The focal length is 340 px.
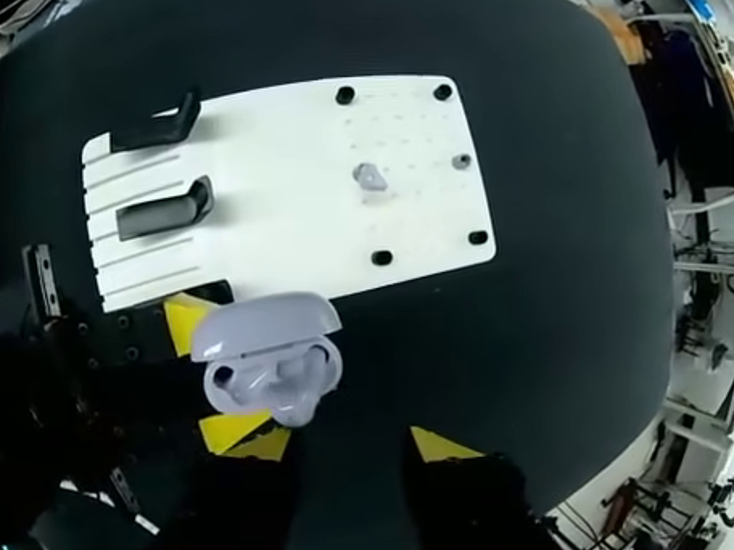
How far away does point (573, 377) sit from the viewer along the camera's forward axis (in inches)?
12.21

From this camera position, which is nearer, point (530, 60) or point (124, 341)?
point (124, 341)

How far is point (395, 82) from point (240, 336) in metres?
0.23

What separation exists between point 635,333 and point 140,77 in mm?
599

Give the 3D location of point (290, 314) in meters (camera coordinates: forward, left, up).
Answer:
(0.096, 0.022, -0.011)

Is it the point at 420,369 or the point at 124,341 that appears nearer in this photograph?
the point at 124,341

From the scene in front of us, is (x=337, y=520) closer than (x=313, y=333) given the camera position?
No

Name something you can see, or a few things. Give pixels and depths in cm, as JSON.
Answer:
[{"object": "case", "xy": [269, 364], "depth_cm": 10.4}]

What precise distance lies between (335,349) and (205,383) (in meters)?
0.05

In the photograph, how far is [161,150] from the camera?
19.2 cm

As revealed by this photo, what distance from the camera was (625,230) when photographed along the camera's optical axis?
0.33 m

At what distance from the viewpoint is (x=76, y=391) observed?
0.10 meters

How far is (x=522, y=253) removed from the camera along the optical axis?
278mm

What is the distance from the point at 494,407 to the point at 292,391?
24.1 cm

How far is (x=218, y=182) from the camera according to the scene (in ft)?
0.67

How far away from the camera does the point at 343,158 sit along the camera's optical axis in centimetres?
22.7

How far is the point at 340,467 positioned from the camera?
0.24 m

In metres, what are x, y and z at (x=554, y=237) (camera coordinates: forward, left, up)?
(0.289, -0.179, 0.039)
